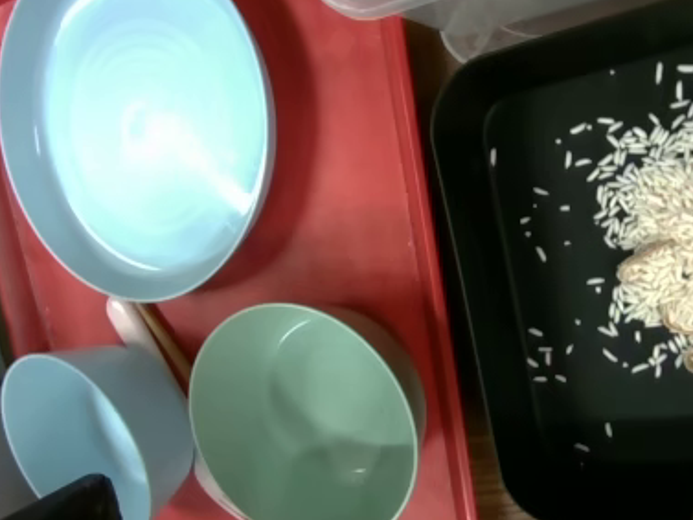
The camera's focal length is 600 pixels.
Input: For moving the red tray located at (339, 248) to the green bowl located at (306, 388), state the direction in the image: up or down.
Output: Down
Input: With a forward move of 40 cm, do the fingertips end up short of where they'd be level with the red tray located at (339, 248)? True or false?
Output: False
Input: Would a leftward move of the gripper carry it away from the green bowl located at (306, 388)? True or false?
Output: False
Input: Moving left or right — which one takes the gripper away from the red tray located at (339, 248)?
Output: Right
